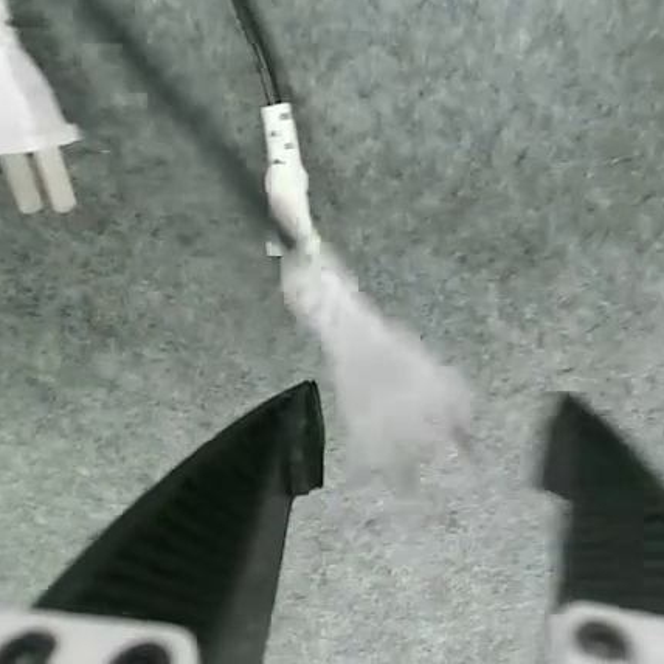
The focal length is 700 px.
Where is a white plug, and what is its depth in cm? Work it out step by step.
Location: (286, 182)
Endpoints: (272, 106), (300, 249)
Size in pixels = sqrt((300 - 272)^2 + (249 - 106)^2) = 146 px
Real size ≈ 4.3 cm
Depth = focal length * real size / size in pixels = 700 * 4.3 / 146 = 20.6 cm
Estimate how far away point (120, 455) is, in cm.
22.1
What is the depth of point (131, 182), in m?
0.19
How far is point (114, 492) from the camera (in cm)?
22.6
